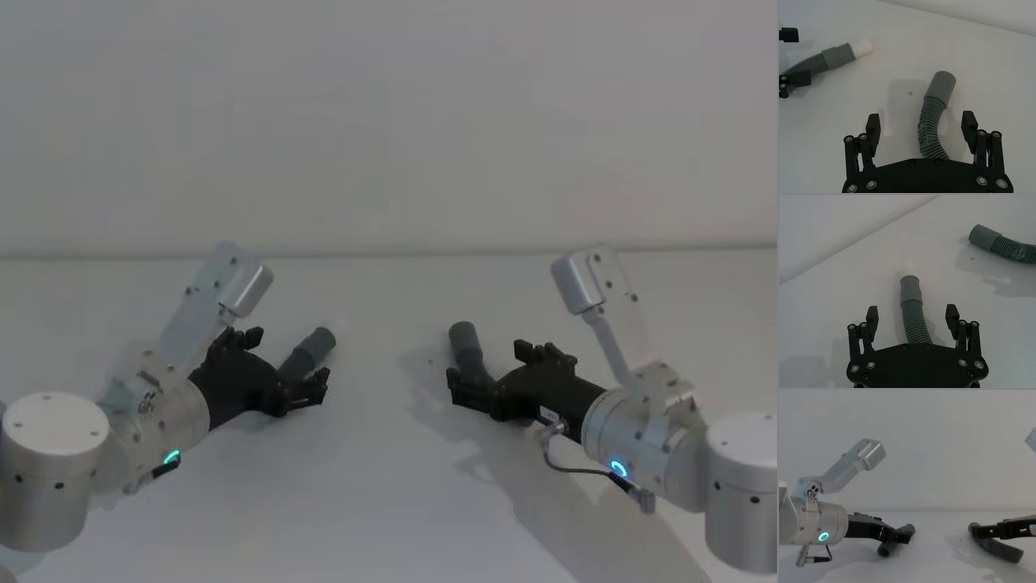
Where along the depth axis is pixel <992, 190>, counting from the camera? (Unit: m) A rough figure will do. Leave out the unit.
0.10

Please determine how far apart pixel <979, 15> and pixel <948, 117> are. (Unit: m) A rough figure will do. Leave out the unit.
0.21

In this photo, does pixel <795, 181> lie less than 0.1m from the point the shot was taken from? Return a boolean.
false

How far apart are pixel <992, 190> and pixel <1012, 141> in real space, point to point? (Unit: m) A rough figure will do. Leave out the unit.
0.12

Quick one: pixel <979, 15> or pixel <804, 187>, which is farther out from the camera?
pixel <979, 15>

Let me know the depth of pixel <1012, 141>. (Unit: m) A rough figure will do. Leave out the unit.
0.20

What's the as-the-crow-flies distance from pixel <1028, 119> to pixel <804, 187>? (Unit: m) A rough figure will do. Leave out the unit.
0.24

